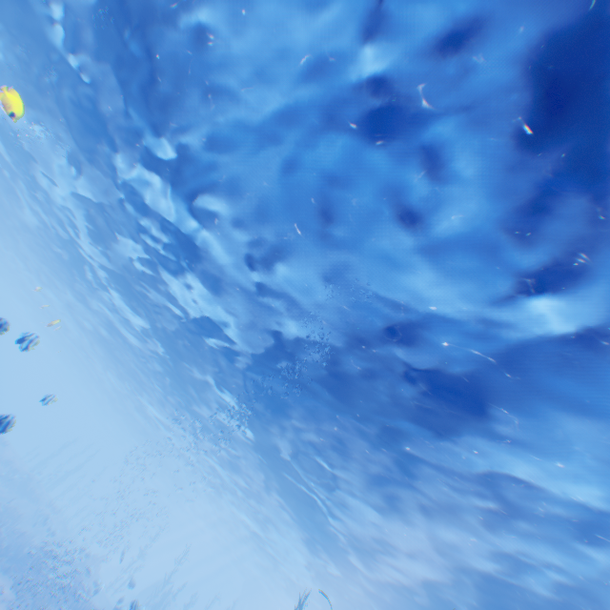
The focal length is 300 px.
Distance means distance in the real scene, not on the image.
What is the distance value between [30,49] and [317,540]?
31.0 m

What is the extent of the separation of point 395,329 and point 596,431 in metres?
4.78

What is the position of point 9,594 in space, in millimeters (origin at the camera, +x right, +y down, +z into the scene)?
(-16101, 15738, 16594)

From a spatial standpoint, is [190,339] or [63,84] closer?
[63,84]

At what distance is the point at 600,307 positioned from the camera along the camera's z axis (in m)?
5.59

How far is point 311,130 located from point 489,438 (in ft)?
30.8

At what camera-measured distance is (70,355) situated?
4941 centimetres

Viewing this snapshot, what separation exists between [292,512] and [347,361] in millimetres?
17241

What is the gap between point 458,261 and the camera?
6664mm

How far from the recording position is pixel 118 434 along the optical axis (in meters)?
63.3

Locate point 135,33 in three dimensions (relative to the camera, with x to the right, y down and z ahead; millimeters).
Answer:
(-4927, -7897, 8883)

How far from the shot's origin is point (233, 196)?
32.1 feet

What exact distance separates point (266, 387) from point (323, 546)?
14.8 meters

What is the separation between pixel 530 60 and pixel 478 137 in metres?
1.13

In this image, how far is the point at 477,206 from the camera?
595 centimetres

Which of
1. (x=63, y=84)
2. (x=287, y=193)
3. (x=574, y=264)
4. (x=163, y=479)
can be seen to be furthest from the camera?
(x=163, y=479)

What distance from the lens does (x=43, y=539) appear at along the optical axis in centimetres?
2744

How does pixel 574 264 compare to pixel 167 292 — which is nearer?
pixel 574 264

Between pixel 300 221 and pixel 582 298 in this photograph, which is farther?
pixel 300 221

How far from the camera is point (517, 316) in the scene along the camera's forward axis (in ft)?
21.4

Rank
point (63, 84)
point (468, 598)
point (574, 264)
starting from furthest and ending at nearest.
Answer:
point (468, 598), point (63, 84), point (574, 264)

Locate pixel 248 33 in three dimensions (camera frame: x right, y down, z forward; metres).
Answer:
(-1.29, -6.18, 6.95)

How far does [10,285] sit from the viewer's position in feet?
166
